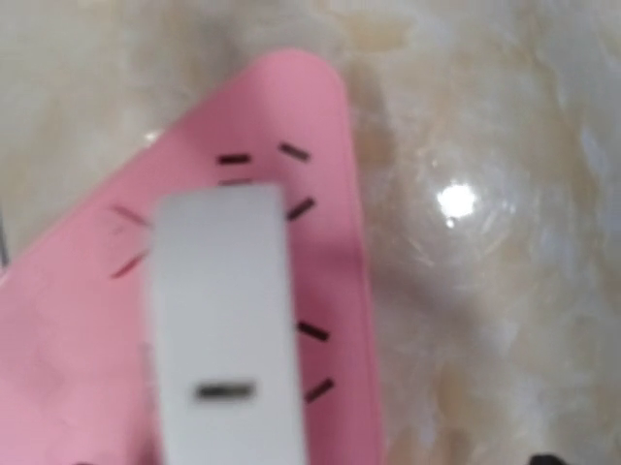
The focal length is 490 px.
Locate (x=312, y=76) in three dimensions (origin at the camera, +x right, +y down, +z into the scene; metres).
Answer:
(0.002, -0.038, 0.116)

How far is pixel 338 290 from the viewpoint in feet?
0.361

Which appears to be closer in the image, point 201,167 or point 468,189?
point 201,167

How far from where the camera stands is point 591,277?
0.436 ft

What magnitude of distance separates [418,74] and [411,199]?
0.038 metres

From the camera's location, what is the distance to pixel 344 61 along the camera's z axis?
146 mm

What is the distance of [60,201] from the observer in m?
0.154

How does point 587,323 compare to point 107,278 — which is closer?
point 107,278

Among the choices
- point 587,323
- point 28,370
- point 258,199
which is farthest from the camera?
point 587,323

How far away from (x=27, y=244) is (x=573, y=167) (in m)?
0.177

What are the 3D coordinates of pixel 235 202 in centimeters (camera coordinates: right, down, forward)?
(-0.9, -0.4, 6.2)

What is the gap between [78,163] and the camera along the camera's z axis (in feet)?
0.507

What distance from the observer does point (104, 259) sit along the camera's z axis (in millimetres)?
107

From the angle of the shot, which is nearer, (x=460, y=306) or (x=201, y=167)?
(x=201, y=167)

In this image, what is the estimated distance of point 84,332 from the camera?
106mm

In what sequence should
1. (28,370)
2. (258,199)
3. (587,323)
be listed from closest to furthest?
1. (258,199)
2. (28,370)
3. (587,323)

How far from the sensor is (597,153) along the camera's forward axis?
0.443ft

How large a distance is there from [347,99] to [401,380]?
0.084m

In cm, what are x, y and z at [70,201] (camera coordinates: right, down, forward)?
(-7.8, -1.0, 15.4)

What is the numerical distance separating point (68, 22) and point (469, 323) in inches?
6.62

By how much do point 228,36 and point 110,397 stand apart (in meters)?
0.113

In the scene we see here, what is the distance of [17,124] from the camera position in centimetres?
15.9

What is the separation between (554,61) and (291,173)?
0.093 m
